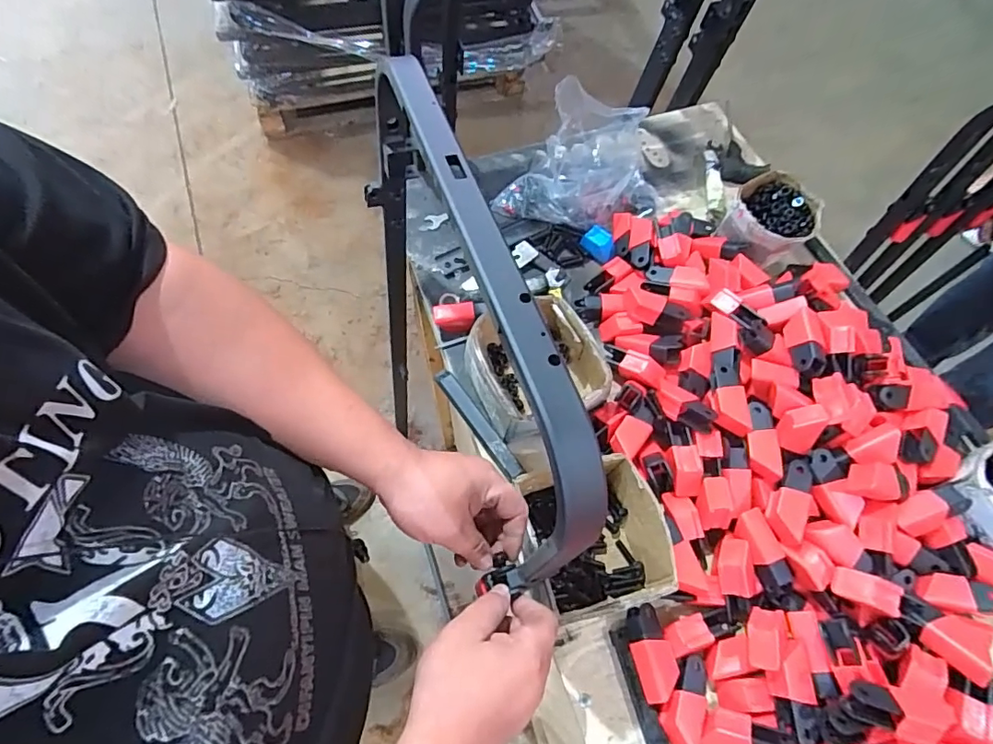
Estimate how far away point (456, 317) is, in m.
0.682
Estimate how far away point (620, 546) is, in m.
0.513
